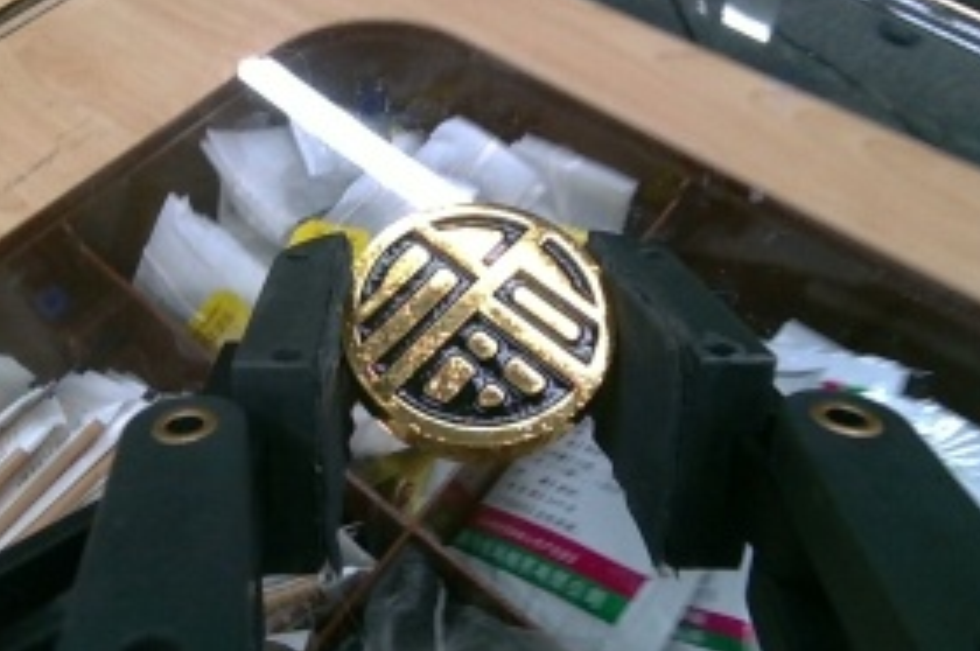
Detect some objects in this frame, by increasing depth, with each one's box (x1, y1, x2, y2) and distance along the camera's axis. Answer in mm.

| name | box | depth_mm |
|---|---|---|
| white paper packet | [133, 196, 266, 346] | 212 |
| white paper packet | [511, 133, 637, 231] | 230 |
| white paper packet | [200, 122, 357, 252] | 232 |
| white paper packet | [413, 116, 546, 214] | 238 |

